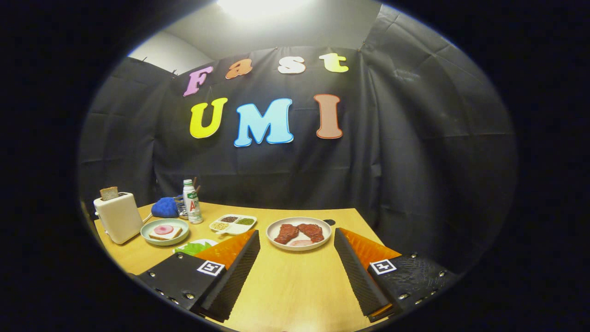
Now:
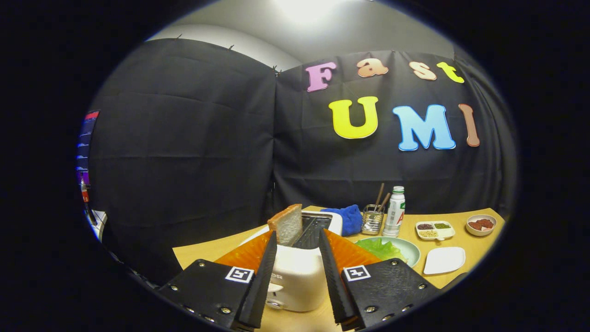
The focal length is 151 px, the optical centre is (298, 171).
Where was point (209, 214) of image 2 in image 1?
hidden
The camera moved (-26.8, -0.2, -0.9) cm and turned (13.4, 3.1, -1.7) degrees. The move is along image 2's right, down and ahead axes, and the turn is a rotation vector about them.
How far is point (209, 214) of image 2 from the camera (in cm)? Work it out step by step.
Match in image 1: hidden, so can't triangulate
Depth ≈ 74.0 cm
